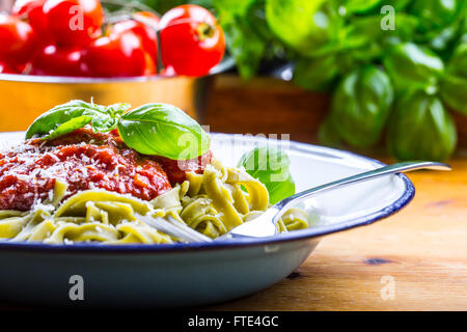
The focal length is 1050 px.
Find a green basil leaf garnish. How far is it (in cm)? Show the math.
Location: (76, 118)
Edges: (27, 130), (129, 107)
Size in the image = √((129 − 27)² + (130 − 107)²) = 105 px
True size ≈ 6.0 cm
Depth = focal length × true size / size in the image = 1050 × 6.0 / 105 = 60.0 cm
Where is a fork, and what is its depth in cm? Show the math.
Location: (281, 208)
Edges: (147, 223), (449, 167)
Size in the image = √((449 − 147)² + (223 − 167)²) = 307 px
True size ≈ 16.3 cm
Depth = focal length × true size / size in the image = 1050 × 16.3 / 307 = 55.7 cm
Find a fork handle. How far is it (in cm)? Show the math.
Location: (354, 180)
Edges: (275, 204), (447, 165)
Size in the image = √((447 − 275)² + (204 − 165)²) = 176 px
True size ≈ 10.1 cm
Depth = focal length × true size / size in the image = 1050 × 10.1 / 176 = 60.3 cm
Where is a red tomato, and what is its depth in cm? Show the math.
Location: (117, 56)
Edges: (82, 56), (152, 58)
Size in the image = √((152 − 82)² + (58 − 56)²) = 70 px
True size ≈ 5.5 cm
Depth = focal length × true size / size in the image = 1050 × 5.5 / 70 = 82.5 cm
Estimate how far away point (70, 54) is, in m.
0.829
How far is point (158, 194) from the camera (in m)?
0.582
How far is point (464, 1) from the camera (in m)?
0.904
